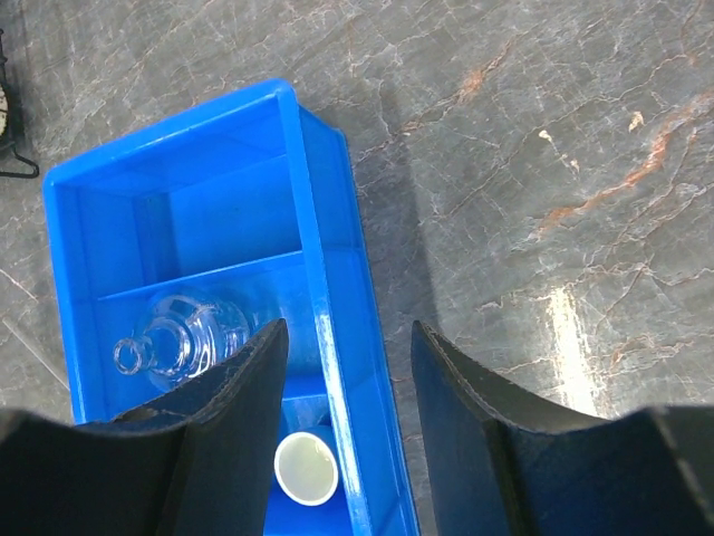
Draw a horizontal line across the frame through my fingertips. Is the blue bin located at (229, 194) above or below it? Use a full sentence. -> The blue bin located at (229, 194) appears above the fingertips in the frame.
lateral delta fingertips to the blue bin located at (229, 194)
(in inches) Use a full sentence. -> The arm's lateral step to align the jaws with the blue bin located at (229, 194) is 3.7 in left.
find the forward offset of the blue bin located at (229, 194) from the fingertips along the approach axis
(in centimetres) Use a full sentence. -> Along the gripper's pointing direction, the blue bin located at (229, 194) lies ahead of the fingertips by 18.3 cm.
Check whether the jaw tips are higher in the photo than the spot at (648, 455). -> Yes.
